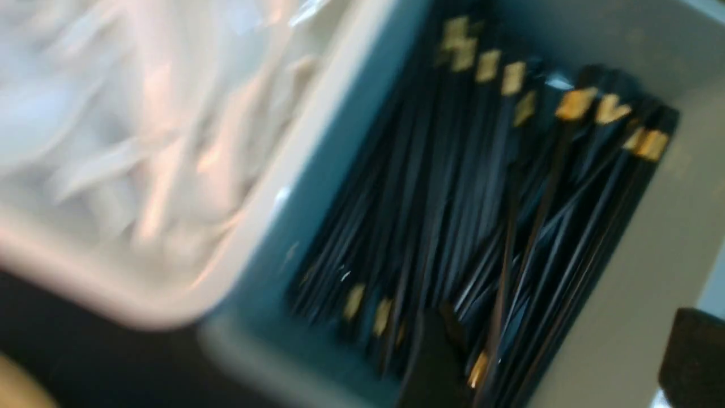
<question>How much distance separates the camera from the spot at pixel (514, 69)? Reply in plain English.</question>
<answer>Roughly 12.9 inches.</answer>
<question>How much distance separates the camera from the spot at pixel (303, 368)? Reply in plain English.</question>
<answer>Roughly 9.9 inches.</answer>
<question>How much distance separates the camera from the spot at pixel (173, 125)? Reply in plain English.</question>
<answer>Roughly 10.7 inches.</answer>
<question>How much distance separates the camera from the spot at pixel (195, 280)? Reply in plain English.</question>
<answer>Roughly 9.3 inches.</answer>
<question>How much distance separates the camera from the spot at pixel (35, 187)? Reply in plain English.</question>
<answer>Roughly 10.7 inches.</answer>
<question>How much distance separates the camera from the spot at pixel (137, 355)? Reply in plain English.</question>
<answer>Roughly 12.5 inches.</answer>
